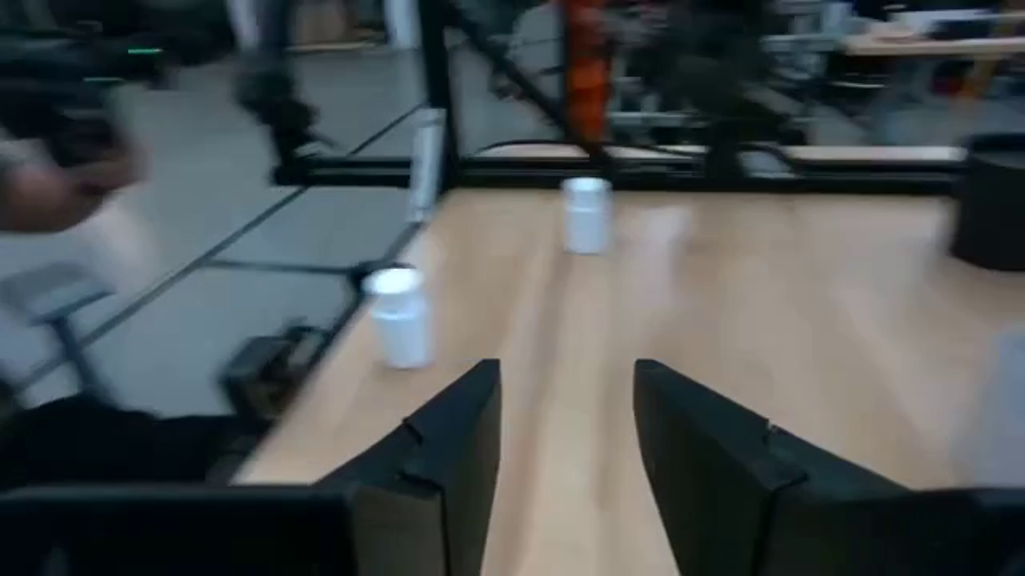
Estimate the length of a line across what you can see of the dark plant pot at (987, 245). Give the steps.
Physical span: about 12.8 cm
Edges: (987, 135), (987, 268)
Apparent span = 268 - 135 = 133 px
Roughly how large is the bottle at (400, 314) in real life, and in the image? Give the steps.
Physical span: about 7.9 cm
Edges: (390, 267), (412, 367)
Apparent span = sqrt((412 - 390)^2 + (367 - 267)^2) = 102 px
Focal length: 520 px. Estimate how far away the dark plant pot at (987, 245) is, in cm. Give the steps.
Depth = focal length * physical span / apparent span = 520 * 12.8 / 133 = 50.0 cm
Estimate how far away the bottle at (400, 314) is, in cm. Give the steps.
Depth = focal length * physical span / apparent span = 520 * 7.9 / 102 = 40.3 cm
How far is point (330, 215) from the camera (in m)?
2.714
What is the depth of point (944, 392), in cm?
35.0
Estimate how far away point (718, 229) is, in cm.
56.7
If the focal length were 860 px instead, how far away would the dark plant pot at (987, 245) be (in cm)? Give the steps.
Depth = focal length * physical span / apparent span = 860 * 12.8 / 133 = 82.8 cm
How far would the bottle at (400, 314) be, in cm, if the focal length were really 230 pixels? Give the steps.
Depth = focal length * physical span / apparent span = 230 * 7.9 / 102 = 17.8 cm
